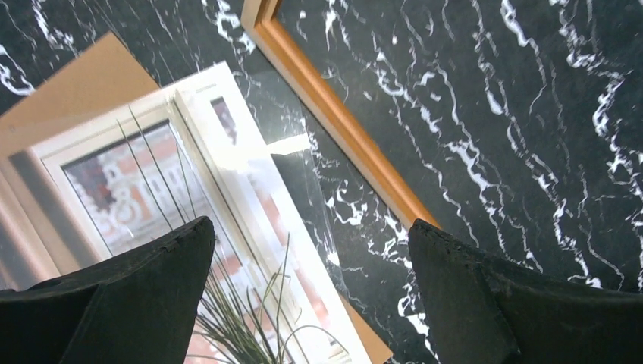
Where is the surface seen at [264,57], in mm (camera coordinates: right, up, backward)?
(-47, 117, -298)

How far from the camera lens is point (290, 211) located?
0.31m

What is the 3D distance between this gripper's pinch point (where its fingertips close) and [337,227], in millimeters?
175

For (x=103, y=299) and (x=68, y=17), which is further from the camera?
(x=68, y=17)

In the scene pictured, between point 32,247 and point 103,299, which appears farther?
point 32,247

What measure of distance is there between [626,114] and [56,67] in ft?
1.85

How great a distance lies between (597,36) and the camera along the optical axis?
1.110 ft

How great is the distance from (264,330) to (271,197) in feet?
0.43

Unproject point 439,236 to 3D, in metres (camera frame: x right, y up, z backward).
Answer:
(0.045, -0.018, -0.117)

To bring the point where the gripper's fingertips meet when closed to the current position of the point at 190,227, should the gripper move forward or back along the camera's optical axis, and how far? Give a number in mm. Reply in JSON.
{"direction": "back", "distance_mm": 21}

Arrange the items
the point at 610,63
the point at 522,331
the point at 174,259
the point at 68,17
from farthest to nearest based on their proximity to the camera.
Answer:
the point at 610,63
the point at 68,17
the point at 174,259
the point at 522,331

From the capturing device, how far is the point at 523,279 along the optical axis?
79 mm

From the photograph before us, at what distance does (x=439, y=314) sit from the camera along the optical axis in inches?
4.45

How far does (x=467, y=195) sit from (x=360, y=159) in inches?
4.85

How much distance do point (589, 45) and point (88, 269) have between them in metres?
0.46

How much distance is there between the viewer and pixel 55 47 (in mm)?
275

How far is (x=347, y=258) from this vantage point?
326mm

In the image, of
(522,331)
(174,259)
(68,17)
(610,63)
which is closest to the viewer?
(522,331)

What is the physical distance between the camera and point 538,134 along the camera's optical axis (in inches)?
13.37

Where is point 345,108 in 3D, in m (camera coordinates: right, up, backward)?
(0.028, 0.072, -0.308)

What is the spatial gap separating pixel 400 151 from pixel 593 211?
23.4 cm

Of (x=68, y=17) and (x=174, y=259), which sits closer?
(x=174, y=259)

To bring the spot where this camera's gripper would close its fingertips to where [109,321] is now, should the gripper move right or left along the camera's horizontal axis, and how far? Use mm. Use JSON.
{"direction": "left", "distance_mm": 45}

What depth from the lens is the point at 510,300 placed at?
72 mm

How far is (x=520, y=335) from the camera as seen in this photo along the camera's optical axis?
0.226ft

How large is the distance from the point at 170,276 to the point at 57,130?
0.26 metres

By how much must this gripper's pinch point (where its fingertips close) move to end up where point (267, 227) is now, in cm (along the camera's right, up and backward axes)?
(-4.3, -2.2, -16.0)
